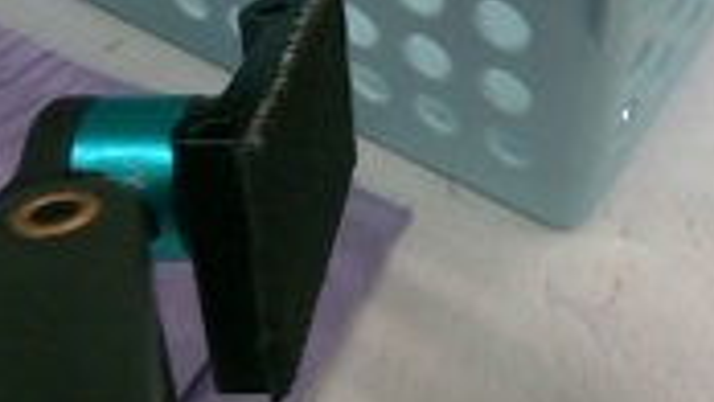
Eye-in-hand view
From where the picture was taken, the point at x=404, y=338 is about 158 mm away.
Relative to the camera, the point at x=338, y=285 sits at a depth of 166 mm.
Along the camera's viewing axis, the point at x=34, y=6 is 222 mm out.
